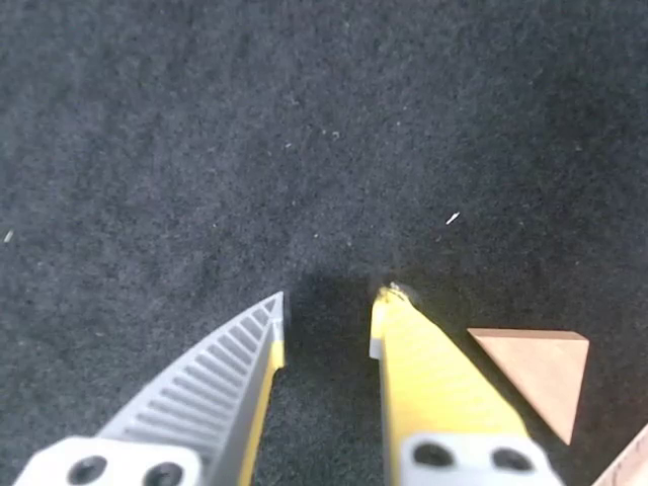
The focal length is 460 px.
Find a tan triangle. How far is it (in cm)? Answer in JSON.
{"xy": [537, 370], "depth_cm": 13.3}
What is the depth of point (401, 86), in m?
0.122
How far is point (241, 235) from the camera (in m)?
0.127
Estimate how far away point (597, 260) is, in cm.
13.4
